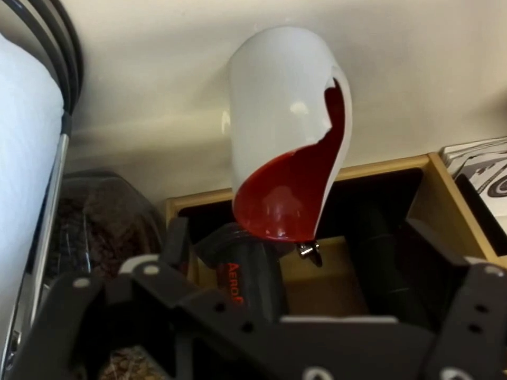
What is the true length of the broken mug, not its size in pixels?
about 13.2cm
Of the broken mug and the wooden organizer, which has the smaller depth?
the broken mug
